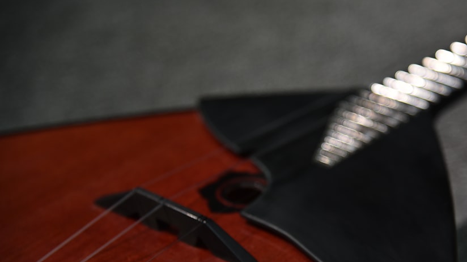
Judging by eye, the point at (109, 212) is 479 mm from the camera.
The 3D distance between the soundhole near (233, 191) and the point at (362, 252) comes to 100 mm.
The range from the camera to the black pickguard is 462 mm.
Going straight from the point at (419, 189) to the black pickguard near (355, 204) covers 41 mm.
In this image, the depth of the soundhole near (233, 191) is roughly 494 mm.
